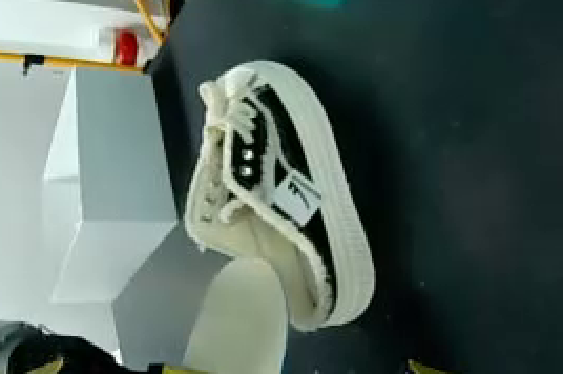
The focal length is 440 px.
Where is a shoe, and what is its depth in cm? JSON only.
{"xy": [267, 196], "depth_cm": 32.1}
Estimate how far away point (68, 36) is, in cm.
220.8
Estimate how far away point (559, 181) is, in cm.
20.5
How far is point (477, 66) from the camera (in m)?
0.249
